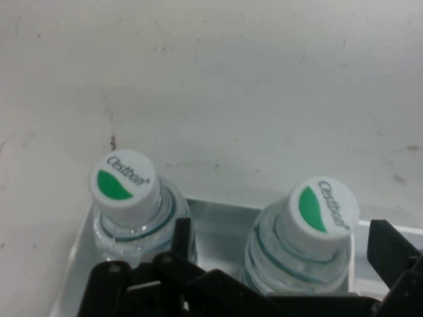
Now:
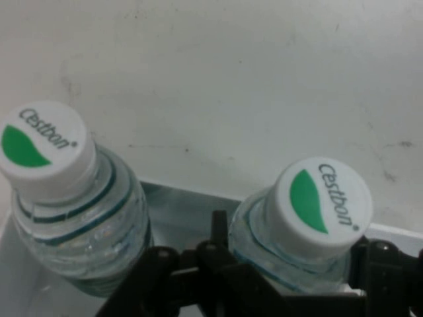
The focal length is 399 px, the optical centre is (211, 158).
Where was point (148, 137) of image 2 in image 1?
[181, 155]
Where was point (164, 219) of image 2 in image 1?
[201, 227]
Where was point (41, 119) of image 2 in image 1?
[123, 164]
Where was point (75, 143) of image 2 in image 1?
[148, 180]
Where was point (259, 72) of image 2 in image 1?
[275, 91]
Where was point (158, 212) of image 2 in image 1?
[196, 222]
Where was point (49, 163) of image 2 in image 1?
[132, 196]
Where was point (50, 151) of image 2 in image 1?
[132, 187]
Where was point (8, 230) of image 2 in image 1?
[80, 243]
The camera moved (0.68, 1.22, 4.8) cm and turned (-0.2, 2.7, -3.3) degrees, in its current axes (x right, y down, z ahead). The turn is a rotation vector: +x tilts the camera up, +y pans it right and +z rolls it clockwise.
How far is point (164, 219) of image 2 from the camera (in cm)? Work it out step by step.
In image 1: (201, 227)
Lens distortion: small
With the camera's turn undone = (201, 227) rotated by (0.2, -2.7, 3.3) degrees = (178, 225)
Disparity in x = 178 - 164 = 14 px
Pixels from centre = 178 - 211 = -33 px
Depth = (focal length × move right - pixels from centre × move ahead) / disparity = (399 × 0.68 - (-33) × 4.8) / 14 = (271.32 - (-158.4)) / 14 = 429.72 / 14 = 30.7 cm
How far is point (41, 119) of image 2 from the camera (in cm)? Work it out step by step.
In image 1: (123, 164)
Lens distortion: small
With the camera's turn undone = (123, 164) rotated by (0.2, -2.7, 3.3) degrees = (103, 157)
Disparity in x = 103 - 41 = 62 px
Pixels from centre = 103 - 211 = -108 px
Depth = (focal length × move right - pixels from centre × move ahead) / disparity = (399 × 0.68 - (-108) × 4.8) / 62 = (271.32 - (-518.4)) / 62 = 789.72 / 62 = 12.7 cm
